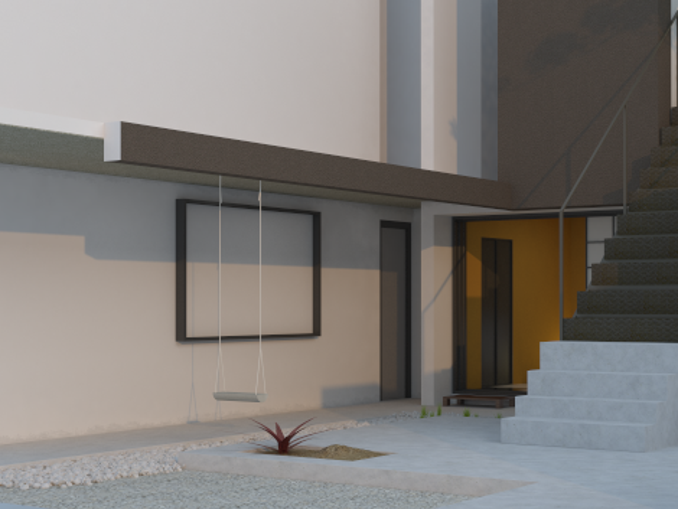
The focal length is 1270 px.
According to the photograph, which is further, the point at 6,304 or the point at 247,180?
the point at 247,180

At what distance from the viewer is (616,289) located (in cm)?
1029

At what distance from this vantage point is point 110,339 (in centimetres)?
1111

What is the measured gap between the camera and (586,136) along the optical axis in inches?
478

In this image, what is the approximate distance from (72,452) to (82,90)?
3115 millimetres

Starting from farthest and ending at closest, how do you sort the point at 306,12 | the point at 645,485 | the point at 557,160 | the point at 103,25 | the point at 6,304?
the point at 306,12 → the point at 557,160 → the point at 103,25 → the point at 6,304 → the point at 645,485

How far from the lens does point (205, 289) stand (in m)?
12.0

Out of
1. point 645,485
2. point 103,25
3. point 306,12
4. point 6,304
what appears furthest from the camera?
point 306,12

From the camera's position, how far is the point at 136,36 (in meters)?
11.4

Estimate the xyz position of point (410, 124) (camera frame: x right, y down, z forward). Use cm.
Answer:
(83, -150, 1480)

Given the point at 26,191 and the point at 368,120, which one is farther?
the point at 368,120

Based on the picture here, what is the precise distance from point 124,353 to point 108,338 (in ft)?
0.73

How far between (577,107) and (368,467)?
547 cm

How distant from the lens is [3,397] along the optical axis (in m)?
10.2

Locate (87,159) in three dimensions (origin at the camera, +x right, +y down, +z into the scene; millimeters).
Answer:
(-1880, -714, 9923)

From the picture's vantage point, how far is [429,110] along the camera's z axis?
44.8ft

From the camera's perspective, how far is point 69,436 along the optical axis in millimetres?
10739

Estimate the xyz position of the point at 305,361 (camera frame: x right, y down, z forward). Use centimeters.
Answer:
(-34, 109, 1313)

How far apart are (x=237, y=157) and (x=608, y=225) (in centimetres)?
483

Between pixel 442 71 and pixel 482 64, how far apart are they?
2384 mm

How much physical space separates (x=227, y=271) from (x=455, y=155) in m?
3.15

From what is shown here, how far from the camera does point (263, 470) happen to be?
8.54m
